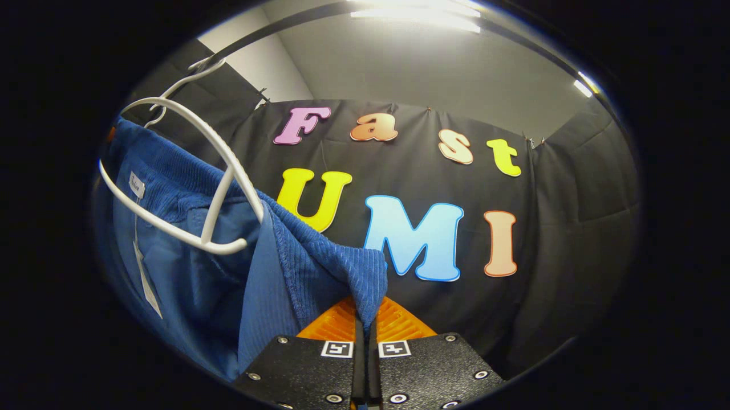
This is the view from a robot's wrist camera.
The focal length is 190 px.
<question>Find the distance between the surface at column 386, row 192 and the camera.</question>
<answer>approx. 67.6cm</answer>
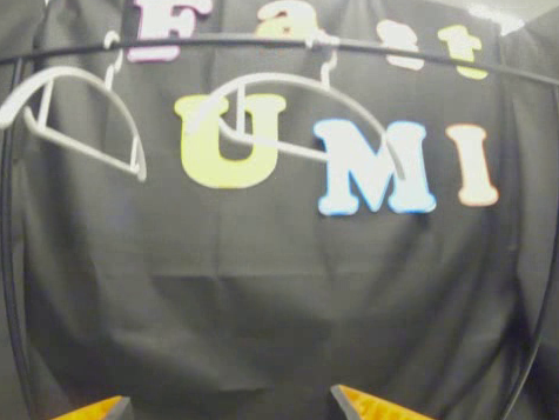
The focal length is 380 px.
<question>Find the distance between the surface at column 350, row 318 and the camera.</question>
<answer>approx. 102.7cm</answer>
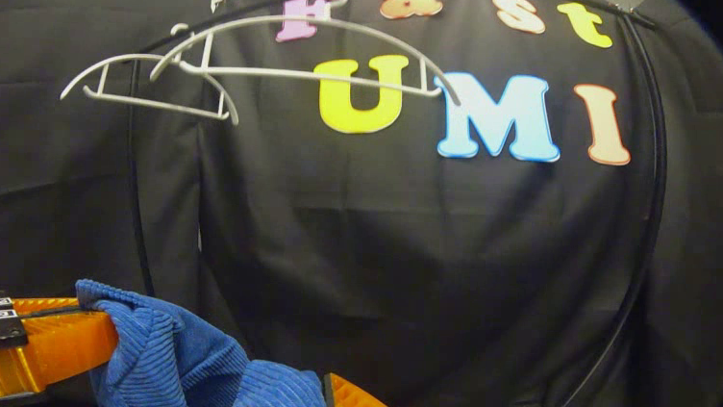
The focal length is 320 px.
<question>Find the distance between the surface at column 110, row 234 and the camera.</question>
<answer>approx. 74.4cm</answer>
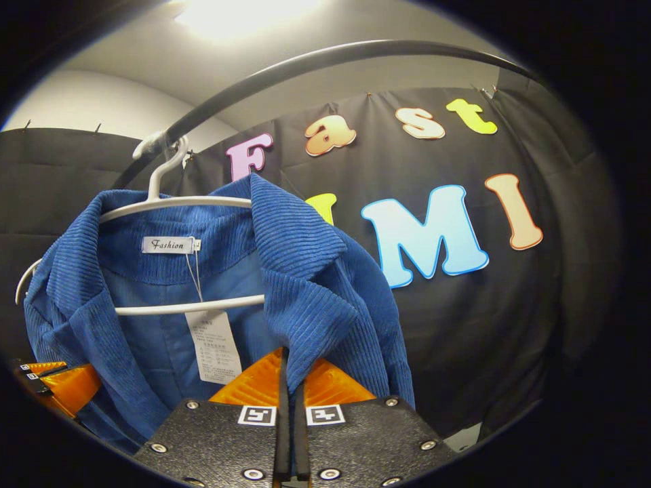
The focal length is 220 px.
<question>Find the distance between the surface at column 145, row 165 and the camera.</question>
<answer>approx. 16.7cm</answer>
